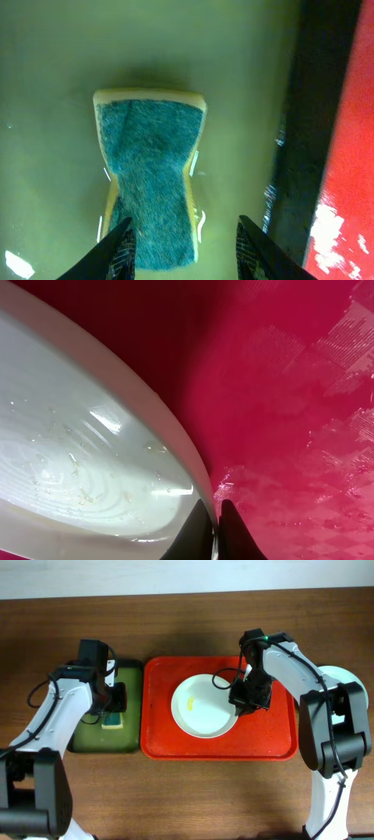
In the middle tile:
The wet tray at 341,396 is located 0.06 m from the end effector's fingertips.
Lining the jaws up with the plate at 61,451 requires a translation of 0.06 m left and 0.02 m up.
